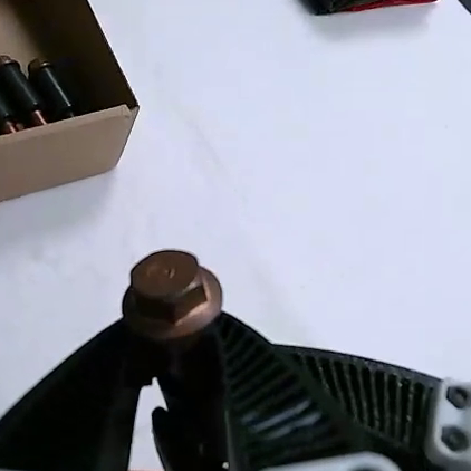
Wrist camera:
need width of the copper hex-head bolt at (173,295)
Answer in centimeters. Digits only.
2.1
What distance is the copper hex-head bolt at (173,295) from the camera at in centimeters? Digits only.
11.1
